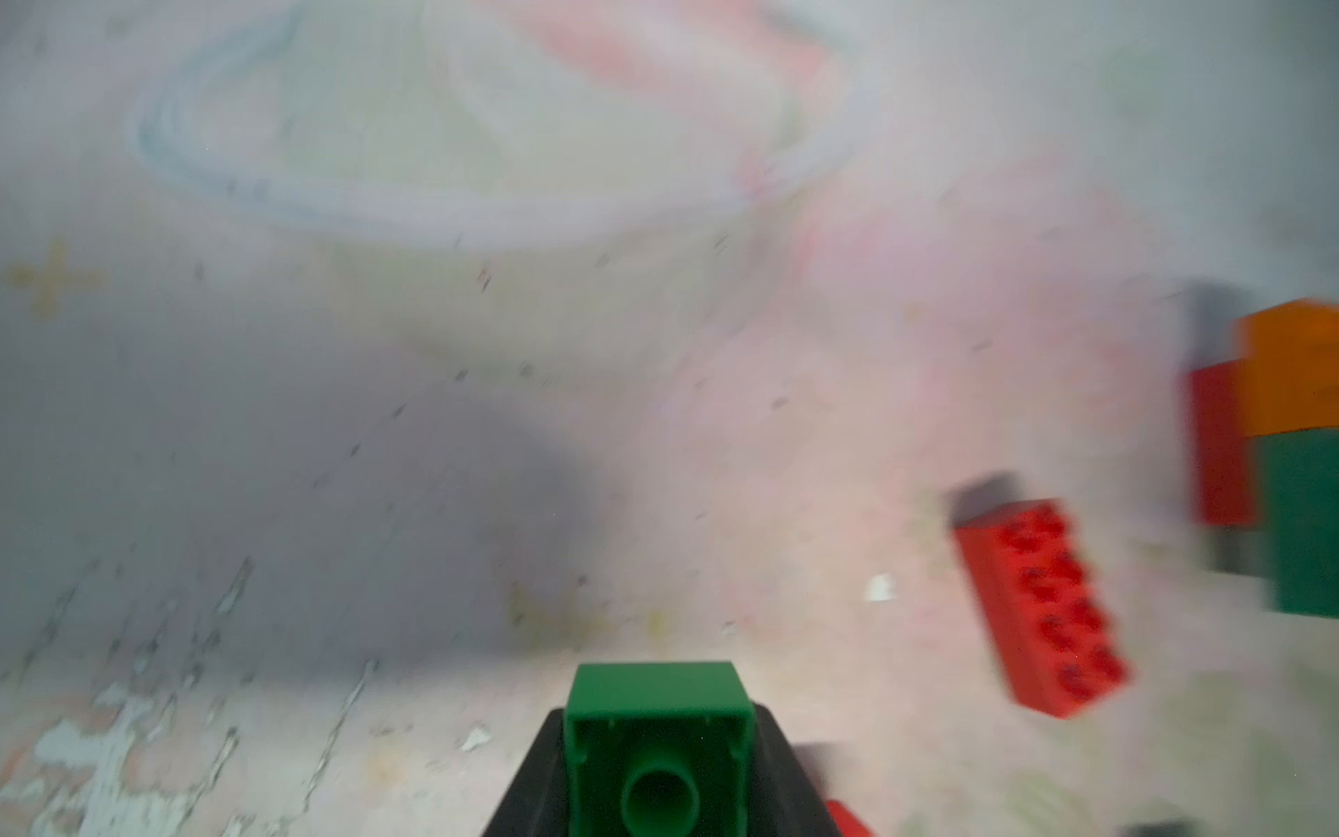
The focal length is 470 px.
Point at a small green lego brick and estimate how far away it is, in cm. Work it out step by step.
Position in the image: (657, 722)
Edge pixels: (565, 749), (750, 749)
Span in pixels = 750 − 565 = 185 px
True span ≈ 3.1 cm
Depth = focal length × true span ÷ span in pixels = 470 × 3.1 ÷ 185 = 7.9 cm
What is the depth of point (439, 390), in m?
0.155
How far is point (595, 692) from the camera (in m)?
0.083
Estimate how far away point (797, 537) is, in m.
0.167
